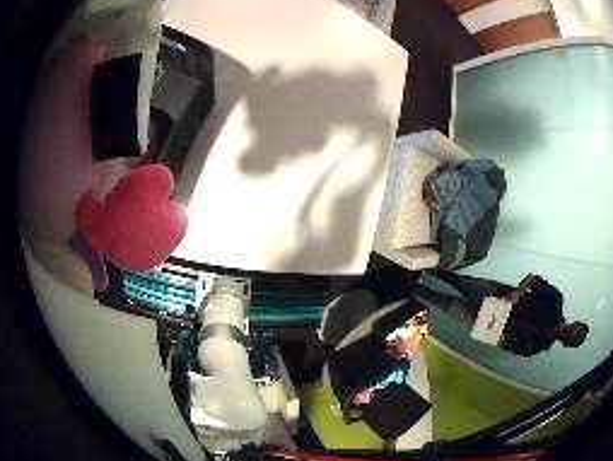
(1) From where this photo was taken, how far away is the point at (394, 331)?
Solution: About 94.2 centimetres.
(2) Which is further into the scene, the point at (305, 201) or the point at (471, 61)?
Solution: The point at (471, 61).
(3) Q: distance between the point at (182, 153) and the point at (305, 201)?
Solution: About 27.9 centimetres.
